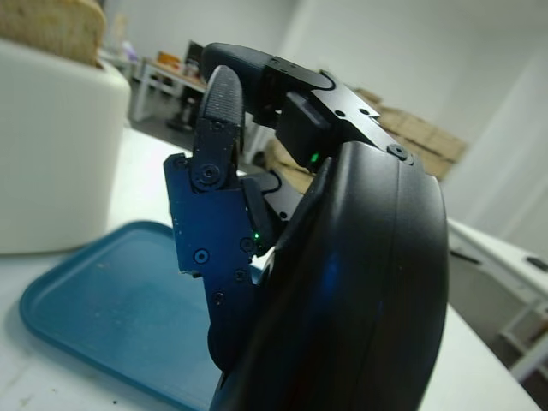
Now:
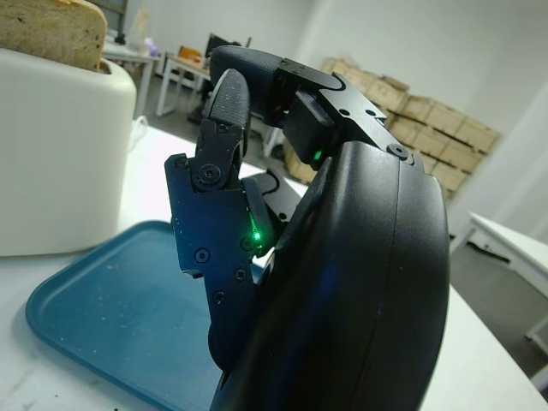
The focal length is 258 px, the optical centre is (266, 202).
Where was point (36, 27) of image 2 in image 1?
[35, 22]
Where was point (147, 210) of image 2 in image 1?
[135, 210]
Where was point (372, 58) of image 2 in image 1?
[348, 70]
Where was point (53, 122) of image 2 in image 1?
[49, 115]
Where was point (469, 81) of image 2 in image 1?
[438, 94]
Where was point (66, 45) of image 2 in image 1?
[63, 40]
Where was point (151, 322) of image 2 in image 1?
[146, 317]
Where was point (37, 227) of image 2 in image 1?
[27, 223]
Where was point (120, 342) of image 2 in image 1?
[116, 337]
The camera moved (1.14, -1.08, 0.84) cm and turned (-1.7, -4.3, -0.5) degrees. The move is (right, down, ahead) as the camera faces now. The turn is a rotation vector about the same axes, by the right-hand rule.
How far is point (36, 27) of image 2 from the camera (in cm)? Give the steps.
In image 1: (35, 22)
Lens distortion: too large to triangulate
Depth ≈ 16.2 cm
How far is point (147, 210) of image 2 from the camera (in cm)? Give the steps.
In image 1: (135, 210)
Lens distortion: small
Without the rotation = (135, 210) rotated by (1.7, 4.3, 0.5) degrees = (159, 201)
Shift in x = 159 − 147 = 12 px
Pixels from centre = 159 − 266 = -107 px
Depth = (focal length × move right − pixels from centre × move ahead) ÷ shift = (258 × 1.14 − (-107) × 0.84) ÷ 12 = (294.12 − (-89.88)) ÷ 12 = 384 ÷ 12 = 32.0 cm
